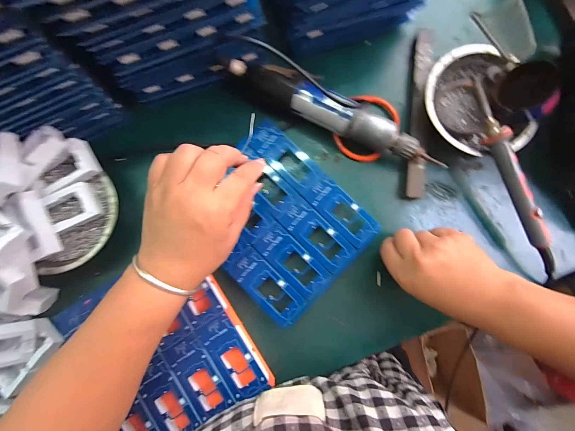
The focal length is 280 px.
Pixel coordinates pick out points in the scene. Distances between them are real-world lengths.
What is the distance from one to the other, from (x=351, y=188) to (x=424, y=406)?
0.744 ft

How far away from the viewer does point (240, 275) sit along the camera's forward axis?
1.047ft

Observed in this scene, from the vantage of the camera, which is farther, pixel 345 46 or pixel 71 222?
pixel 345 46

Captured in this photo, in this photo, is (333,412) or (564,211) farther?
(564,211)

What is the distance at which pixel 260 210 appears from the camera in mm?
327

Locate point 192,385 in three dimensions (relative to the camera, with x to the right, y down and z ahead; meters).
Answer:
(-0.103, 0.183, 0.301)

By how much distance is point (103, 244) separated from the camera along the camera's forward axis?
0.988ft

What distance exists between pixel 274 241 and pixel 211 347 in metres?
0.134

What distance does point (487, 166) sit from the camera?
34.8cm

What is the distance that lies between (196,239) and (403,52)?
0.368 meters

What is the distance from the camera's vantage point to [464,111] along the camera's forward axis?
333 millimetres

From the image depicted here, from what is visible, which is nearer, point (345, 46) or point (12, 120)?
point (12, 120)

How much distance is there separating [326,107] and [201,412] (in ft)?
1.175

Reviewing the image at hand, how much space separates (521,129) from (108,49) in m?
0.443

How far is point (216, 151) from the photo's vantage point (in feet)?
0.725

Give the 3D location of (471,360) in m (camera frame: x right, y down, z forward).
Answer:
(0.518, 0.407, 0.781)

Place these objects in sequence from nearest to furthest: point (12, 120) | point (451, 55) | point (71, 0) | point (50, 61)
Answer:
point (71, 0)
point (50, 61)
point (12, 120)
point (451, 55)

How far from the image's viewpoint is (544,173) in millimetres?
365

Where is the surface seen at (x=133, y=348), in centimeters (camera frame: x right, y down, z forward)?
(-12.7, 10.9, 23.0)

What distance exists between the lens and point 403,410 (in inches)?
8.52

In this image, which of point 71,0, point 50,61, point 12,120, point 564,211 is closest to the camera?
point 71,0

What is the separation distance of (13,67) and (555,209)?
59.1 centimetres

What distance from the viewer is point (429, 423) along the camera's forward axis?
0.672 feet
